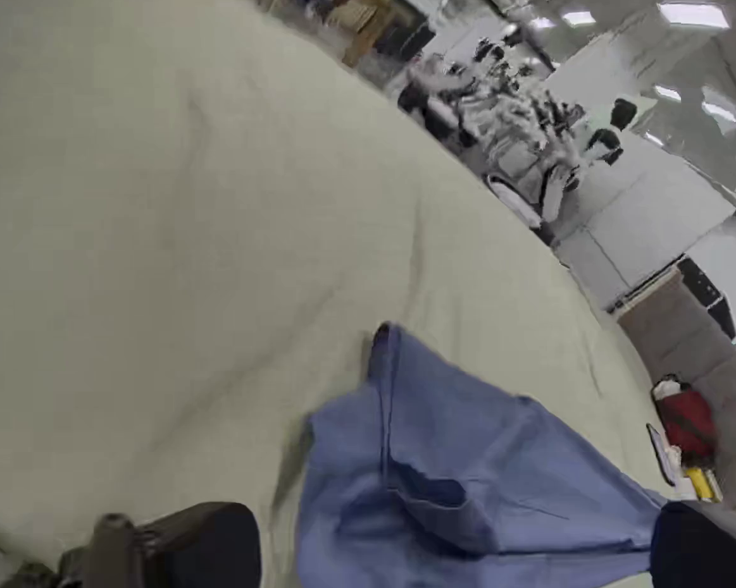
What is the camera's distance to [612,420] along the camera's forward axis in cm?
47.8

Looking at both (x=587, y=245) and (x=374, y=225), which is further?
(x=587, y=245)

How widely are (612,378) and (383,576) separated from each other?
0.727 metres

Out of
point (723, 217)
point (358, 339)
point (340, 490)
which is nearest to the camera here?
point (340, 490)

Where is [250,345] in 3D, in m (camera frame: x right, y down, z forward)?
(-0.063, 0.026, 0.186)

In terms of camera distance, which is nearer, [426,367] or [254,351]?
[254,351]

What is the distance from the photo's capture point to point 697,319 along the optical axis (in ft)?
3.042

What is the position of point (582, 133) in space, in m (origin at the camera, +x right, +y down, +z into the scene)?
(1.546, -1.295, 2.243)

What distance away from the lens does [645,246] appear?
2428 millimetres

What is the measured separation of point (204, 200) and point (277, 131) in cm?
18.4

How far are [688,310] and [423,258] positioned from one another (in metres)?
1.284

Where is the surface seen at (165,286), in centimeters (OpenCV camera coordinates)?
(-10.8, -0.6, 17.6)

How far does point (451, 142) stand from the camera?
4326mm

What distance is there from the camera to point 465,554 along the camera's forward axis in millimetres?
161

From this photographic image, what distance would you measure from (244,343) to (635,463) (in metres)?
0.613

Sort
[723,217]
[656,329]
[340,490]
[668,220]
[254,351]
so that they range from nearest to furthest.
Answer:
1. [340,490]
2. [254,351]
3. [656,329]
4. [723,217]
5. [668,220]

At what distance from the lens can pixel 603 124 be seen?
2083 millimetres

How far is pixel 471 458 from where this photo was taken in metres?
0.208

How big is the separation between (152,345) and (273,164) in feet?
0.733

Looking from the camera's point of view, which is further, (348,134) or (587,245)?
(587,245)

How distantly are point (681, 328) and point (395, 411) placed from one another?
1370 mm

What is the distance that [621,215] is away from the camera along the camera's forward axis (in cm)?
276.3

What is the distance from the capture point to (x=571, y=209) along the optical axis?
3340 millimetres
